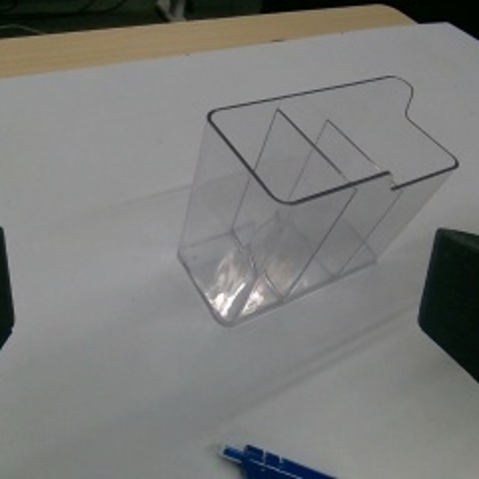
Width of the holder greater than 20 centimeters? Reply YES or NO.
NO
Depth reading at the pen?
roughly 19.6 centimeters
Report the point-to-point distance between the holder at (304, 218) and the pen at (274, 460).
roughly 11.1 centimeters
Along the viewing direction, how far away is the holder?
roughly 17.7 centimeters
